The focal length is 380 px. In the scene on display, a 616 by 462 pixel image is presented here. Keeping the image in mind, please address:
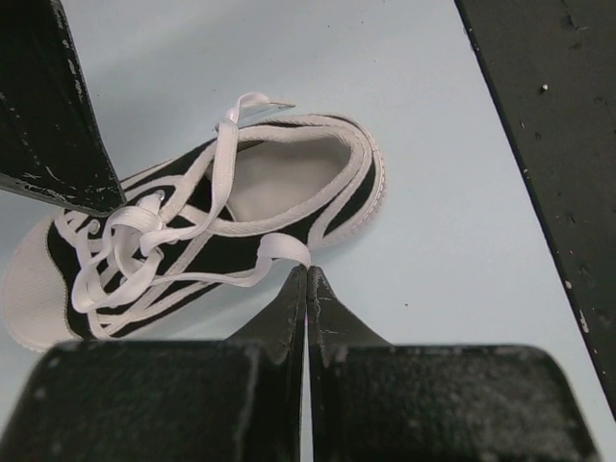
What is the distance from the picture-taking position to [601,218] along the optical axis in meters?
0.24

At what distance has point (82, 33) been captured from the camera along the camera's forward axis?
26.5 cm

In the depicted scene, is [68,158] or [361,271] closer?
[68,158]

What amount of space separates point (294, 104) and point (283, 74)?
0.075 feet

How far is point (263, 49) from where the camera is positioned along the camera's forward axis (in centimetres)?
25.8

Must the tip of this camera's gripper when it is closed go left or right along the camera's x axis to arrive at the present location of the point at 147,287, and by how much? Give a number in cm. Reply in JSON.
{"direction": "left", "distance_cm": 7.6}

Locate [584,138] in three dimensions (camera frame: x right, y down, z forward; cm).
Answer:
(17.7, -6.2, 24.1)

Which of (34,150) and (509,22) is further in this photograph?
(509,22)

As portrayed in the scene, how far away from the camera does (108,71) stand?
263 millimetres

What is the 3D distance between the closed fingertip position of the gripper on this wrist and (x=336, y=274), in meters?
0.10

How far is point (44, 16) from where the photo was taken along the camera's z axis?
11.3 cm

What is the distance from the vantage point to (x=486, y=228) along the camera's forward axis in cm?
24.5

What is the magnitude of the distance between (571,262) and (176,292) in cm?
24.2

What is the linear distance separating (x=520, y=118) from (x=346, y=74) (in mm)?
119

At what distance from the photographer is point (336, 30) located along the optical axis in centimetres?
25.6

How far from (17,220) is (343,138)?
0.798ft

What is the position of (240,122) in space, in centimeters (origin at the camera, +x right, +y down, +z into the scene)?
(-4.9, -7.6, 25.6)

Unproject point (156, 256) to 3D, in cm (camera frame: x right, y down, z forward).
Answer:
(-7.3, 1.1, 17.6)

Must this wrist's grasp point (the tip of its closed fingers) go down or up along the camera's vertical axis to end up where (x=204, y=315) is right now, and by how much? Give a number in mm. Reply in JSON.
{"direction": "down", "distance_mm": 37}

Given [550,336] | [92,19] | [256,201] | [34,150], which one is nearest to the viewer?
[34,150]

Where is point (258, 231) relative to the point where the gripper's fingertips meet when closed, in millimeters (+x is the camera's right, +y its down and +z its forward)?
(-23, -19, 25)

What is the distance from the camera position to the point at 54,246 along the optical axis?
0.22 m

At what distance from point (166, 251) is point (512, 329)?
0.708 ft

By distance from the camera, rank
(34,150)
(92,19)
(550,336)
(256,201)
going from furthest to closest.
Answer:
(92,19) → (550,336) → (256,201) → (34,150)

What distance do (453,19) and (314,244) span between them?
18.6 cm

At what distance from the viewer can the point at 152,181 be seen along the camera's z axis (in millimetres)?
193

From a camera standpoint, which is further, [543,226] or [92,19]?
[92,19]
